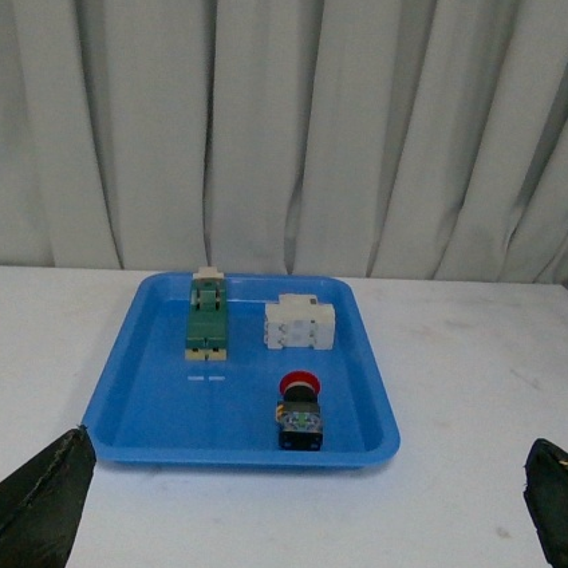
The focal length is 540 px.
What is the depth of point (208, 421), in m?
0.49
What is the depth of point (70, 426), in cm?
47.7
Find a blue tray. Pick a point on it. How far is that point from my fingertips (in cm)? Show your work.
Where the fingertips would meet: at (299, 434), depth ≈ 10.2 cm
Blue tray: at (146, 409), depth ≈ 49.8 cm
Ahead = object depth - fingertip depth = 49.8 - 10.2 = 39.6 cm
Right of the fingertips ≈ -10.7 cm
Down from the fingertips ≈ 6.0 cm
Straight-line distance = sqrt(ahead^2 + right^2 + down^2) = sqrt(39.6^2 + (-10.7)^2 + 6.0^2) = 41.5 cm
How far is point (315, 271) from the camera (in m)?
0.74
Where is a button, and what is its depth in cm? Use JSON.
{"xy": [300, 414], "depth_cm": 45.1}
